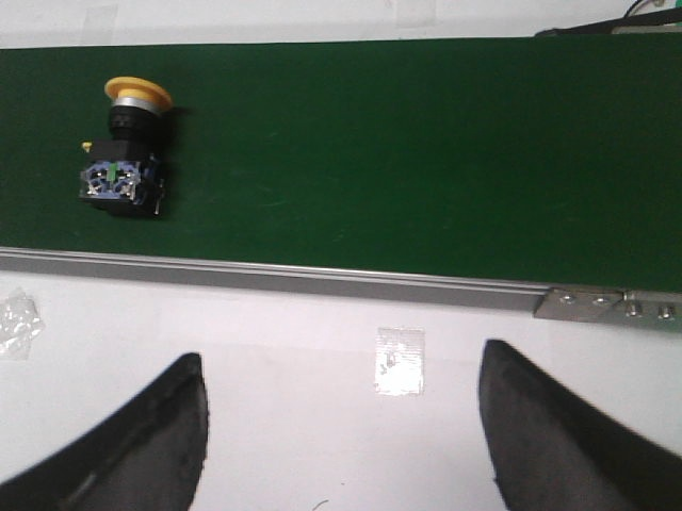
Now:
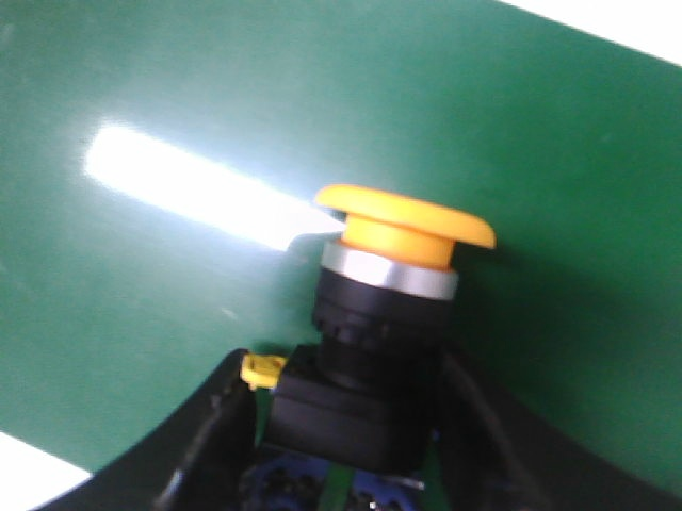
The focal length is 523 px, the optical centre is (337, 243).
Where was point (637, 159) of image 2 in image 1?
[420, 74]
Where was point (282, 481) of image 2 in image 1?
on the gripper
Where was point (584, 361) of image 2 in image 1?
[426, 152]
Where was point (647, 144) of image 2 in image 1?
[422, 68]
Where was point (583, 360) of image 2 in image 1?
[425, 152]
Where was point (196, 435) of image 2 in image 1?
on the gripper
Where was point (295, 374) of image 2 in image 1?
on the gripper
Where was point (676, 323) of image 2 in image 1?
[457, 125]
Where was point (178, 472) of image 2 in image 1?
on the gripper
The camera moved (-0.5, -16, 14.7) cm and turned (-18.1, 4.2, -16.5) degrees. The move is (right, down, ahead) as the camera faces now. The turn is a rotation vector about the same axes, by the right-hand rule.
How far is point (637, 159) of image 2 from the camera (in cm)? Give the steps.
Same point in image 1: (420, 74)
Lens distortion: small
Corrected for the turn = (420, 74) rotated by (18.1, -4.2, 16.5) degrees = (469, -98)
Shift in y = -98 - 159 = -257 px
Pixels from centre = -98 - 243 = -341 px
Depth = (focal length * move down - pixels from centre * move ahead) / shift = (523 * (-16) - (-341) * 14.7) / (-257) = (-8368 - (-5012.7)) / (-257) = -3355.3 / (-257) = 13.1 cm
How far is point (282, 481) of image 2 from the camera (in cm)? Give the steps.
Same point in image 1: it moves with the camera, so can't triangulate
Estimated depth: about 9.2 cm
